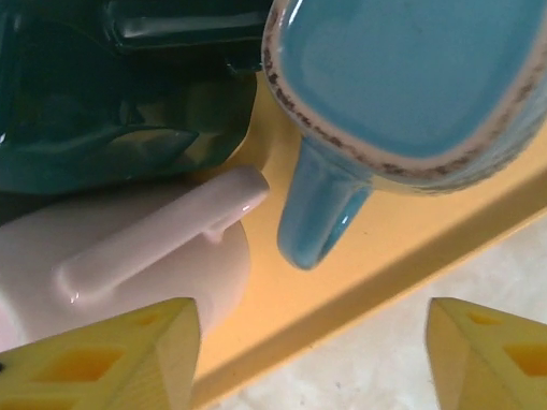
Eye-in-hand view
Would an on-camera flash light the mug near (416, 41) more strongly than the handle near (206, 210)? yes
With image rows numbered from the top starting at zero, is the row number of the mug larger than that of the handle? no
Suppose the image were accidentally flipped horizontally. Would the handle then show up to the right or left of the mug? right
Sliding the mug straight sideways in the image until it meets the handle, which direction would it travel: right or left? left
